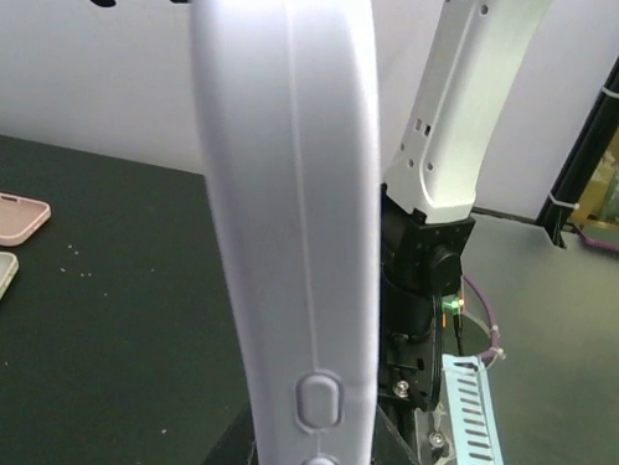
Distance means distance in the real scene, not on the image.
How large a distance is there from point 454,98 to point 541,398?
0.293 meters

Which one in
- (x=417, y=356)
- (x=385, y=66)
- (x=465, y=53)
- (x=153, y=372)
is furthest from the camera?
(x=385, y=66)

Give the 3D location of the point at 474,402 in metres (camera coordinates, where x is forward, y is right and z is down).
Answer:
(0.429, 0.148, 0.152)

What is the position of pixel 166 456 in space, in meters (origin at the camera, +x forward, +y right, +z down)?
(0.337, -0.101, 0.159)

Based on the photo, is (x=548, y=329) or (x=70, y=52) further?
(x=70, y=52)

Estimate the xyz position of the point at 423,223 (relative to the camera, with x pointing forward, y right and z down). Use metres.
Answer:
(0.378, 0.088, -0.006)

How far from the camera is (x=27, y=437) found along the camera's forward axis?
0.331 metres

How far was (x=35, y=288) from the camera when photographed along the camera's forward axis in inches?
17.84

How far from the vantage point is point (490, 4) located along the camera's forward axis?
0.305m

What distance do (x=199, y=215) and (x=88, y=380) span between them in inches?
10.71

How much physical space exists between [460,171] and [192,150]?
488 mm

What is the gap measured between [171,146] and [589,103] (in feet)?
1.958

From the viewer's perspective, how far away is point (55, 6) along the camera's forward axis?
663 millimetres

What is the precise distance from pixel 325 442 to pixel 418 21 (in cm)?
66.2

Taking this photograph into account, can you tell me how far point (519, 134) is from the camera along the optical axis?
0.685 m

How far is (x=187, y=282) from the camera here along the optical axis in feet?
1.635

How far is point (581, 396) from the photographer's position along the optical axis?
456 mm

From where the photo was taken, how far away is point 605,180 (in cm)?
265.5

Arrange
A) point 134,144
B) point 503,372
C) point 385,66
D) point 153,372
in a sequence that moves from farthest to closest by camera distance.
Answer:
point 134,144, point 385,66, point 503,372, point 153,372

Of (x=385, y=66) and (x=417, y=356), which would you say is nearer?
(x=417, y=356)

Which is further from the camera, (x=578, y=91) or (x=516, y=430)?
(x=578, y=91)

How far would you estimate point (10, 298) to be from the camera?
0.437m

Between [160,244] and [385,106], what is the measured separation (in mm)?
365
